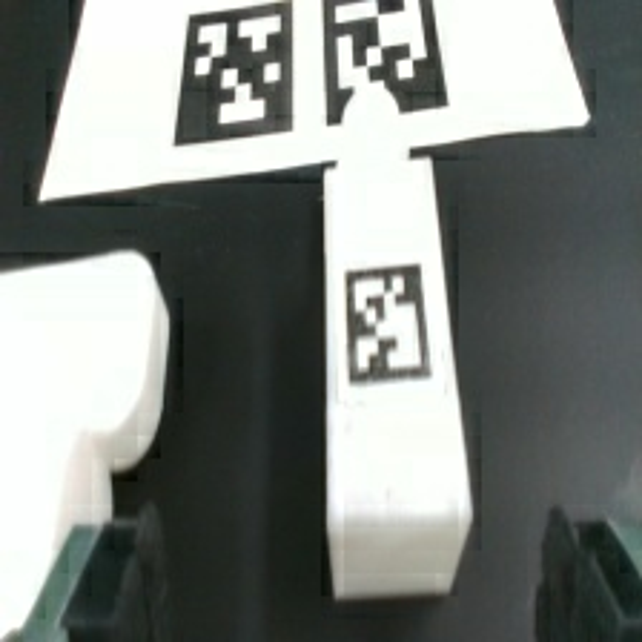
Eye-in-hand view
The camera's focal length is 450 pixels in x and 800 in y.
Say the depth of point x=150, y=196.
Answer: Looks like 0.173 m.
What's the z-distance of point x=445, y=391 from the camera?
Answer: 0.105 m, roughly.
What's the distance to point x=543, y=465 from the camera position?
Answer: It's roughly 0.128 m from the lens.
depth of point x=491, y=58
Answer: About 0.184 m.
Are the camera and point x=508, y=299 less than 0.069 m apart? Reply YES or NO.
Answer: NO
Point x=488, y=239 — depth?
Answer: It's about 0.155 m away.
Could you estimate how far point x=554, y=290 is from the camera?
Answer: I'd say 0.147 m.
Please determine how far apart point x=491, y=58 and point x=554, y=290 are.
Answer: About 0.066 m.
